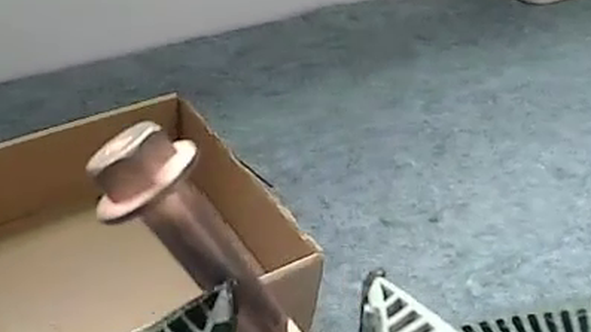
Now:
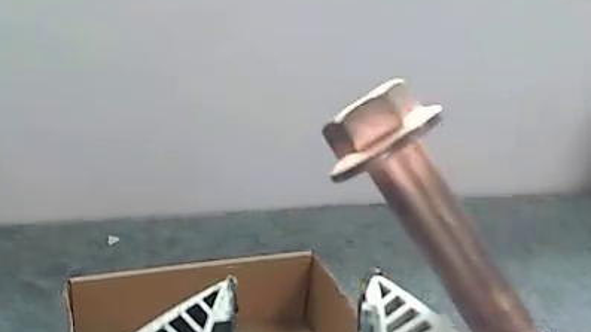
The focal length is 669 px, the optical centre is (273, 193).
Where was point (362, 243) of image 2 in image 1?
[239, 73]
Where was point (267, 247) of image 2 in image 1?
[137, 96]
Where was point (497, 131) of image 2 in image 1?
out of view
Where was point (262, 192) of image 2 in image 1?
[123, 34]
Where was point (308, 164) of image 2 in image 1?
out of view
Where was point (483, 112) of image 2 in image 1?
out of view
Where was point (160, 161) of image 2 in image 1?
out of view
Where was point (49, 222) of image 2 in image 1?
out of view
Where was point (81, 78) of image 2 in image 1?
out of view
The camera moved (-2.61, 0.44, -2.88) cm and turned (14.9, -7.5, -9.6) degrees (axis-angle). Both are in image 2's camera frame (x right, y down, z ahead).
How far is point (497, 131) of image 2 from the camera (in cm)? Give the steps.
Same point in image 1: out of view, so can't triangulate
Depth by eye ≈ 60.4 cm
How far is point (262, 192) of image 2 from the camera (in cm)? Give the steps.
Same point in image 1: (123, 34)
Lens distortion: small
With the camera's turn undone = (123, 34) rotated by (-14.9, 7.5, 9.6) degrees = (229, 197)
Disparity in x = 229 - 262 = -33 px
Pixels from centre = 229 - 273 = -44 px
Depth = (focal length * move right - pixels from centre * move ahead) / disparity = (669 * (-2.61) - (-44) * (-2.88)) / (-33) = (-1746.09 - 126.72) / (-33) = -1872.81 / (-33) = 56.8 cm
